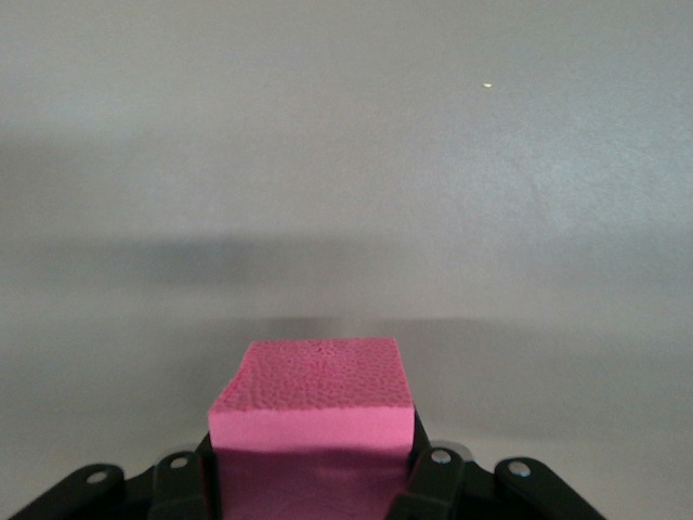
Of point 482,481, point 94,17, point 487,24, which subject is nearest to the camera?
point 482,481

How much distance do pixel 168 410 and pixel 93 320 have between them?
2.94 inches

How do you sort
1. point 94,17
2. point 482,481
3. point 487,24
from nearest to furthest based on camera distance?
point 482,481, point 487,24, point 94,17

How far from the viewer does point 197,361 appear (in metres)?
0.26

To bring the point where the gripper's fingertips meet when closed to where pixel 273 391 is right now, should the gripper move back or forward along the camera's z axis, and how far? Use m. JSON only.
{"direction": "back", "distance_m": 0.040}

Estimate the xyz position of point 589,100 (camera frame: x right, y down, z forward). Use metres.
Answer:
(0.129, -0.086, 0.222)

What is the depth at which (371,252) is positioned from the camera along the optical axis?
24.3 cm

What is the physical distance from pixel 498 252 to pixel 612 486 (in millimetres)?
153

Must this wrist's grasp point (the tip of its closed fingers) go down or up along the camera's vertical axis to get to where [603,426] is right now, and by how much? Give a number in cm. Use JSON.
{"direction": "down", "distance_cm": 3.5}

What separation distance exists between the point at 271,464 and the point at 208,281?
162mm

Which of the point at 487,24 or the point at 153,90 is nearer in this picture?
the point at 487,24

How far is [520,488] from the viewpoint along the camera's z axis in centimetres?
9.8

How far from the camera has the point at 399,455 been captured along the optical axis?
0.374 ft

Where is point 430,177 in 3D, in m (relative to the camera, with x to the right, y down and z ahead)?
(0.046, -0.047, 0.235)

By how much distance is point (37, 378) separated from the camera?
10.80 inches

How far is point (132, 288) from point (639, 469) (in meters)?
0.32

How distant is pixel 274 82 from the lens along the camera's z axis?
0.782 feet

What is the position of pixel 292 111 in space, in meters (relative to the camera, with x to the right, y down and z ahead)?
(-0.032, -0.086, 0.239)

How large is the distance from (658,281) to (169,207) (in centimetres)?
28.3

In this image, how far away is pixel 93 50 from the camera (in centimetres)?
24.7

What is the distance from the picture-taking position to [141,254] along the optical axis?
0.26 metres

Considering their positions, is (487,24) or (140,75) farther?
(140,75)

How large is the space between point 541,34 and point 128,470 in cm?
36.3

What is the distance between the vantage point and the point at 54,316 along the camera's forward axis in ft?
0.88

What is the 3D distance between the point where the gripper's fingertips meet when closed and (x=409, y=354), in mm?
95

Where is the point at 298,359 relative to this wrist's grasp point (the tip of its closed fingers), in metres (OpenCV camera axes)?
(-0.007, -0.025, -0.015)

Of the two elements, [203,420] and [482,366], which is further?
[203,420]
